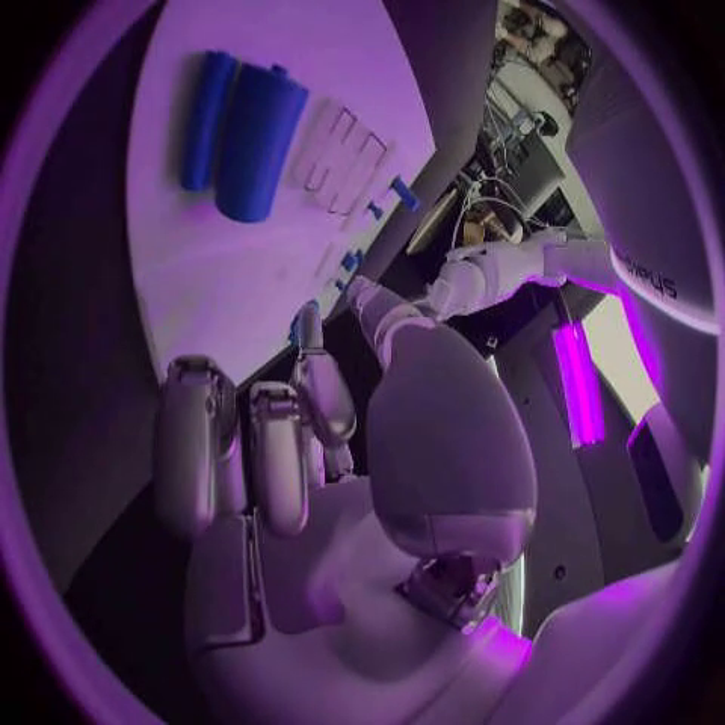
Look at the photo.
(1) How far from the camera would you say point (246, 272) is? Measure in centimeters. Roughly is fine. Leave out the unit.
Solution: 15
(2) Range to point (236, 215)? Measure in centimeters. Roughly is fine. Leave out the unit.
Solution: 8
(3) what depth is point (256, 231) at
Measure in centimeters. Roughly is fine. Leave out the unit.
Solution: 13
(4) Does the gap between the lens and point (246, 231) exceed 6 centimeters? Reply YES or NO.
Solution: YES.
